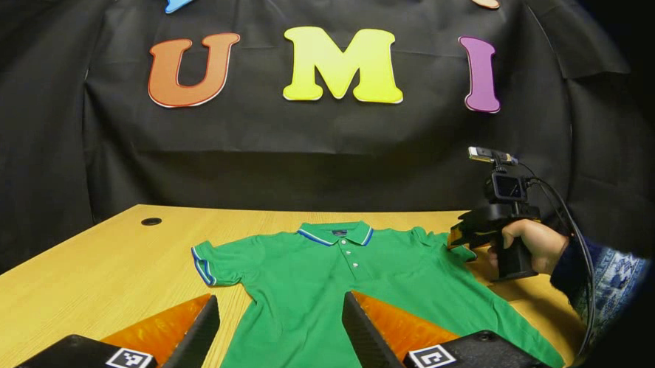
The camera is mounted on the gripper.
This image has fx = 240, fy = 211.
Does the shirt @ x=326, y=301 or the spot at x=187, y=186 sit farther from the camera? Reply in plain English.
The spot at x=187, y=186, by depth.
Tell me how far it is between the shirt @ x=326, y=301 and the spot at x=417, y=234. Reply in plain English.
roughly 294 mm
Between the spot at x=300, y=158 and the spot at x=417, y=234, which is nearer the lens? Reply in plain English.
Should be the spot at x=417, y=234.
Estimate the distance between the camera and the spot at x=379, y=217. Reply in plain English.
Approximately 612 mm.
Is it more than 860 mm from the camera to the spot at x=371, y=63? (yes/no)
No
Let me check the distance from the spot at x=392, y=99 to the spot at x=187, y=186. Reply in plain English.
Roughly 634 mm in a straight line.
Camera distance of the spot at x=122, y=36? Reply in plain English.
405 mm.
